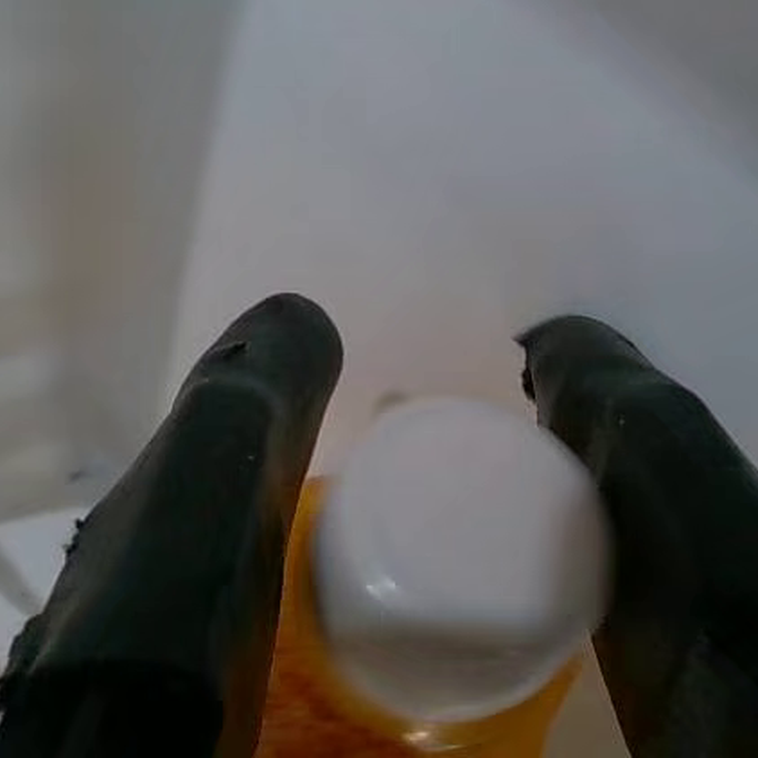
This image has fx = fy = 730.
how wide the white cap is, in cm?
The true width of the white cap is 2.9 centimeters.
